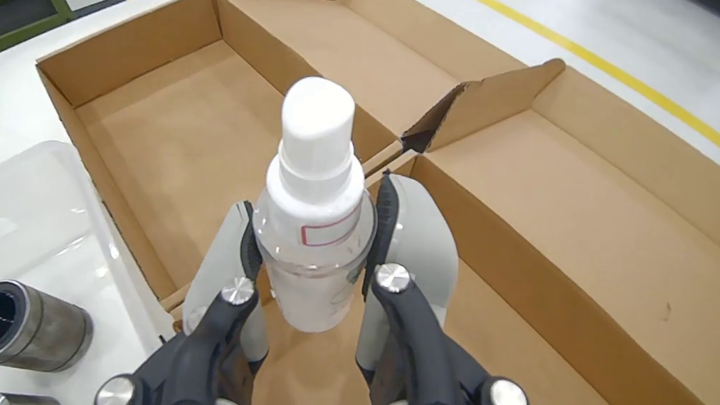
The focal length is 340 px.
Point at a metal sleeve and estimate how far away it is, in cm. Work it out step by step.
Position in the image: (26, 326)
Opposite edges: (19, 368), (31, 287)
Apparent size = sqrt((31 - 19)^2 + (368 - 287)^2) = 82 px
Actual size ≈ 5.2 cm
Distance = focal length * actual size / apparent size = 340 * 5.2 / 82 = 21.6 cm
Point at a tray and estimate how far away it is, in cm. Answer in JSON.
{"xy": [50, 149], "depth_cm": 23.1}
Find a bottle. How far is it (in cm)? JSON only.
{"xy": [317, 176], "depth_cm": 8.0}
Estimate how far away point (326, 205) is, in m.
0.086
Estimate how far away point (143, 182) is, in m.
0.332
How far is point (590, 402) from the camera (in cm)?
22.8
